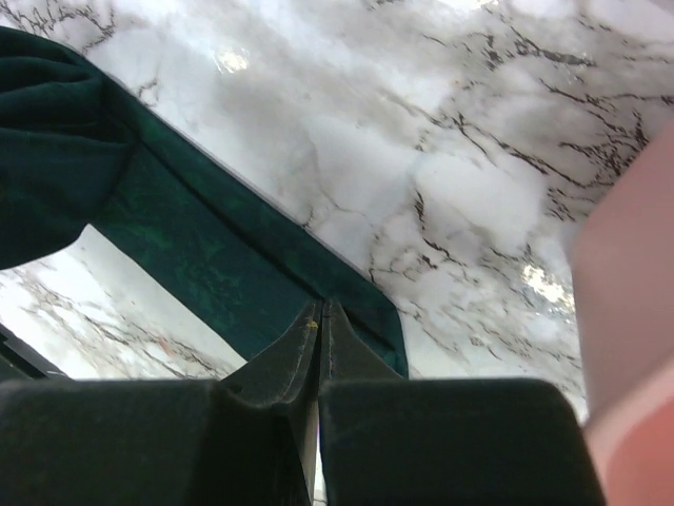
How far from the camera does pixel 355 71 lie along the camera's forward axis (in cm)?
13.0

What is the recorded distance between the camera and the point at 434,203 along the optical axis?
0.461ft

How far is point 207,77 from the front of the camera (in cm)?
14.8

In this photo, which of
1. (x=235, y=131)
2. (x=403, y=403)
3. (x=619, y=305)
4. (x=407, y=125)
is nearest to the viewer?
(x=403, y=403)

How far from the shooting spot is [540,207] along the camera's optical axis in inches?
5.10

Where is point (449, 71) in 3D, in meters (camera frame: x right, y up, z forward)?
(0.032, 0.054, 0.122)

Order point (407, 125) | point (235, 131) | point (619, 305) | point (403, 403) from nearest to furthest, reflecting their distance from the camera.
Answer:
point (403, 403)
point (619, 305)
point (407, 125)
point (235, 131)

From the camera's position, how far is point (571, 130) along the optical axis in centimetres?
11.8

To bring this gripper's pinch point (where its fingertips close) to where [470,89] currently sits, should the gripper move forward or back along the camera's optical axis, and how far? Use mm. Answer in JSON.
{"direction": "back", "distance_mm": 27}

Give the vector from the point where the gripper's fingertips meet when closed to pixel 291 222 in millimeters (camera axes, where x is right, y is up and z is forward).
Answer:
(-13, 32, 13)

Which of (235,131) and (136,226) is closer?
(235,131)

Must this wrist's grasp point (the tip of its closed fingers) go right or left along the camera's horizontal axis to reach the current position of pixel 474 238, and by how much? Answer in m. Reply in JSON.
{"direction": "right", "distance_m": 0.052}

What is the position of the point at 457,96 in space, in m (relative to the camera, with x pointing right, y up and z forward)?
(0.035, 0.048, 0.124)

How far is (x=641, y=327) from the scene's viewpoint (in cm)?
6.5

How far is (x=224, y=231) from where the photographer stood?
0.173 meters

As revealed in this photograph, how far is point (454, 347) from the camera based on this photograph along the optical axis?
16.2 centimetres

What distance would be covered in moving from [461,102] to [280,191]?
72 mm

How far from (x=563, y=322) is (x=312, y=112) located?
4.46 inches

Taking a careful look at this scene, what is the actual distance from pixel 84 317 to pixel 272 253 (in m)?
0.142

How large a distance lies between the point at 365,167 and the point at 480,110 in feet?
0.134

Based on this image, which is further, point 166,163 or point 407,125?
point 166,163

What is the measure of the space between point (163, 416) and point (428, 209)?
122 mm

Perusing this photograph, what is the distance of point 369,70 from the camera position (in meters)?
0.129

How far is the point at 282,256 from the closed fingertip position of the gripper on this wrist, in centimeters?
3.3

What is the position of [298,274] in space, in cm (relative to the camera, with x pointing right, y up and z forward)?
(-1.7, -0.8, 17.0)

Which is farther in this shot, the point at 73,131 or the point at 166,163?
the point at 166,163

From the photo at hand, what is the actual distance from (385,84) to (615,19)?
0.202 ft
